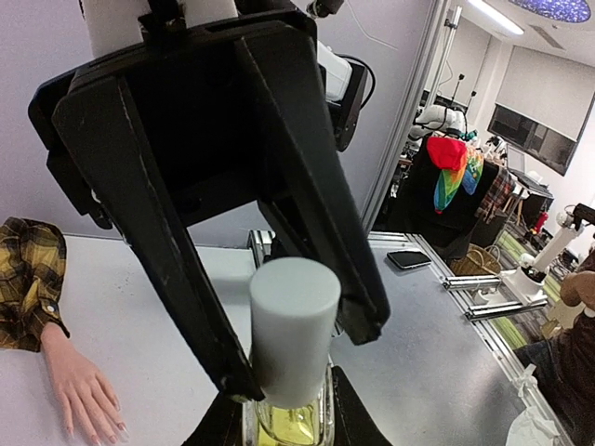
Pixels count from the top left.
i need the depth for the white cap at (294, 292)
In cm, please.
5.6 centimeters from the camera.
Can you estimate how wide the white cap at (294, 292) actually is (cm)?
Something like 1.5 centimeters.
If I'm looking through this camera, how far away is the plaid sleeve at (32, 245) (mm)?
The plaid sleeve at (32, 245) sits about 509 millimeters away.
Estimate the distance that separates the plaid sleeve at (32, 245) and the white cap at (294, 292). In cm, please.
~70.4 centimeters
